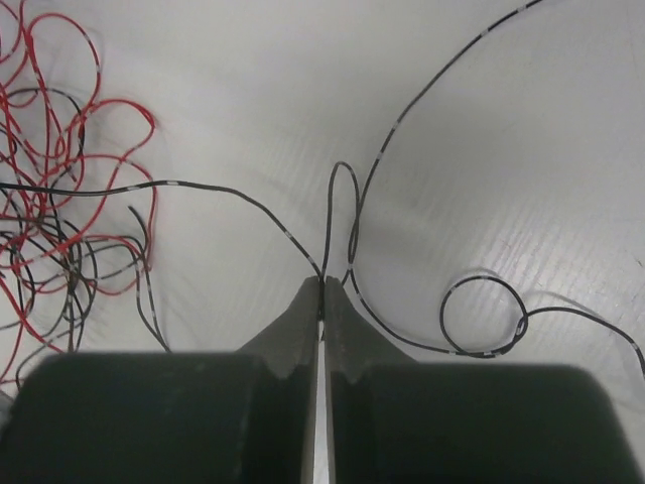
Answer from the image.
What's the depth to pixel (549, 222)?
Pixel (549, 222) sits about 161 mm away.

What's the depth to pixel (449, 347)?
Pixel (449, 347) sits about 174 mm away.

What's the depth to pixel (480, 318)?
Pixel (480, 318) sits about 170 mm away.

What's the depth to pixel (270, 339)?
Pixel (270, 339) sits about 89 mm away.

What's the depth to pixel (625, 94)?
Pixel (625, 94) sits about 152 mm away.

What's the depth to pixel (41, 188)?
Pixel (41, 188) sits about 215 mm away.

